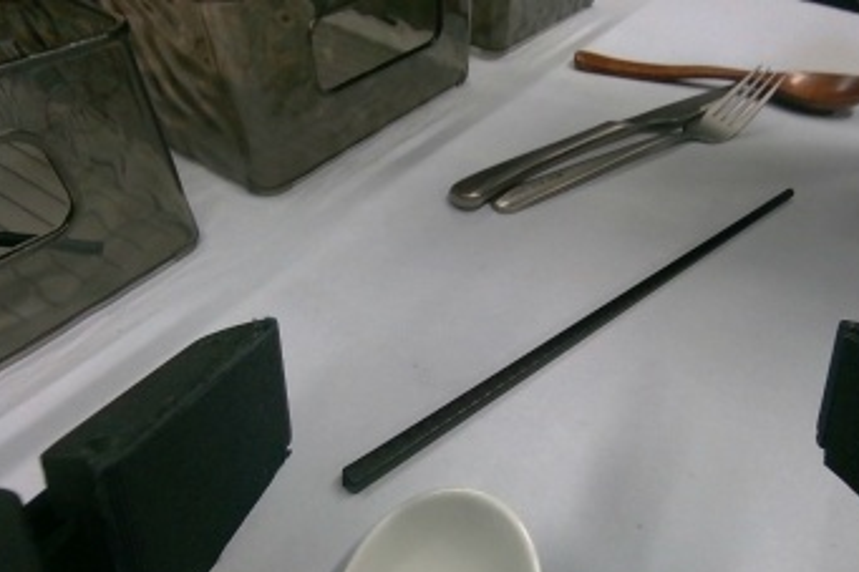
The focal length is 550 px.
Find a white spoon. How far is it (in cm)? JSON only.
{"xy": [442, 553], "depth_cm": 13.4}
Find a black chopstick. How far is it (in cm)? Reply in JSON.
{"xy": [563, 343], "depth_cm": 18.3}
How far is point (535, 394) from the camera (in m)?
0.170
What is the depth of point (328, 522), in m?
0.137
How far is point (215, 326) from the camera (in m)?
0.175
